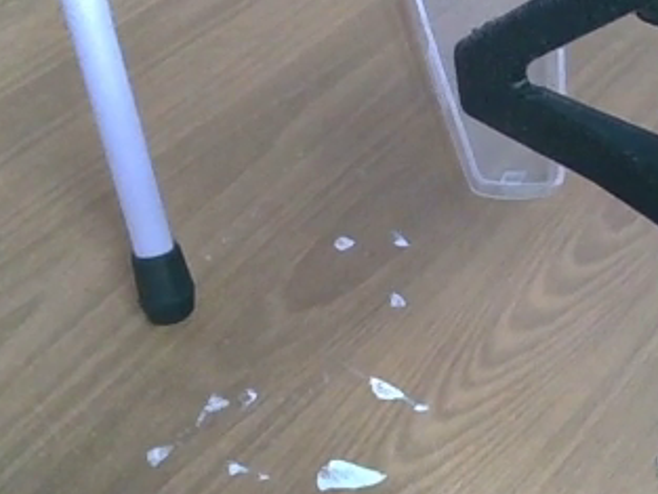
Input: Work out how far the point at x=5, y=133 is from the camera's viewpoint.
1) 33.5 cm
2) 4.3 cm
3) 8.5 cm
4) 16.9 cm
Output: 1
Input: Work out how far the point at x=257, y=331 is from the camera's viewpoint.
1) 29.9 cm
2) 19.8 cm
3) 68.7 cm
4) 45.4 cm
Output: 1
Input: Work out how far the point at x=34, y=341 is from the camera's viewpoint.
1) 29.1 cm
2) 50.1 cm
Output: 1
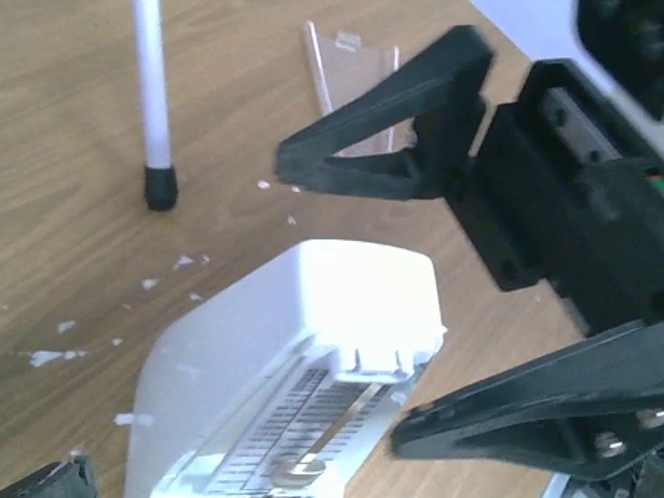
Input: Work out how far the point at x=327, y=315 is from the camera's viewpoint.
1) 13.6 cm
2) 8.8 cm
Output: 1
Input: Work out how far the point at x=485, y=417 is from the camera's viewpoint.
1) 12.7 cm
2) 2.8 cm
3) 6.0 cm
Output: 1
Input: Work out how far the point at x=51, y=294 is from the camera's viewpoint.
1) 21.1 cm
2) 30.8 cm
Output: 2
